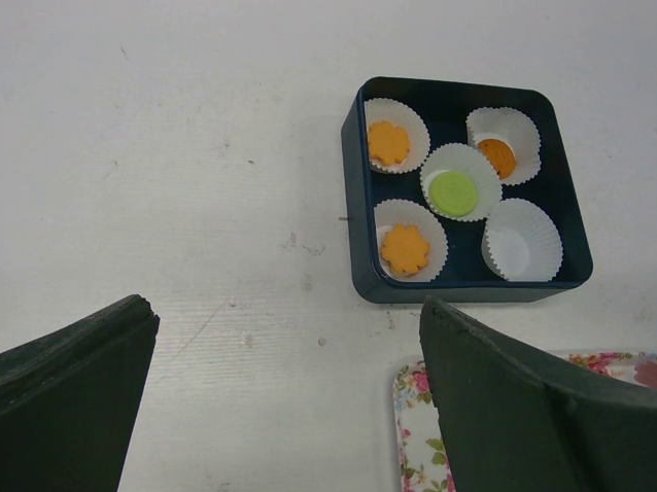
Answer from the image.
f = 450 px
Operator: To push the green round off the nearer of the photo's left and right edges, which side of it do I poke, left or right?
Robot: left
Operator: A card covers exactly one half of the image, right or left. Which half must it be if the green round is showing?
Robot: left
